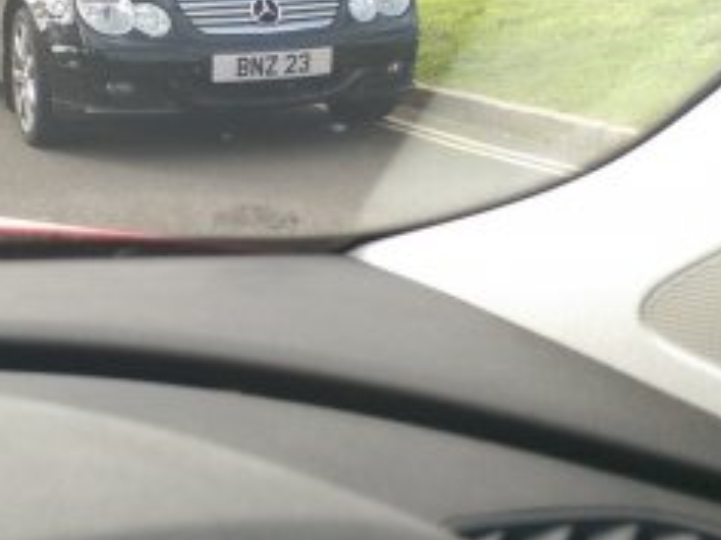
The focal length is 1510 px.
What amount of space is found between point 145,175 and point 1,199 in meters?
0.69

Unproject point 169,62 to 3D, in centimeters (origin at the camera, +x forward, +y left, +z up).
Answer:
(613, 78, 85)

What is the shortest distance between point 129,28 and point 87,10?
0.75 ft

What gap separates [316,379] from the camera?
5.97ft

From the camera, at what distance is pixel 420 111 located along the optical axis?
14.9 feet

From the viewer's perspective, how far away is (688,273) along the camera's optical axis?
77.5 inches

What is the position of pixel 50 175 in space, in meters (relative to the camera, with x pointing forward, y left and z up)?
(5.23, 1.09, 0.33)

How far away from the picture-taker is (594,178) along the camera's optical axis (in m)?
2.20

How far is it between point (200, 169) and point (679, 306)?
3479mm

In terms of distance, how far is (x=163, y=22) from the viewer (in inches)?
246

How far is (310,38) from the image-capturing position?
624 centimetres

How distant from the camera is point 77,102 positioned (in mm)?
6026

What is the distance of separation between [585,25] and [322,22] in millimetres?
3284

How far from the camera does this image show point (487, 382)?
6.21 feet

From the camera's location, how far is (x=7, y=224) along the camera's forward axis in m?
2.26

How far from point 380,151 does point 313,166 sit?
300 millimetres

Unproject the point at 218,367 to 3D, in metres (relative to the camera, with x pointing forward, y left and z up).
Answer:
(1.80, 0.17, -0.12)
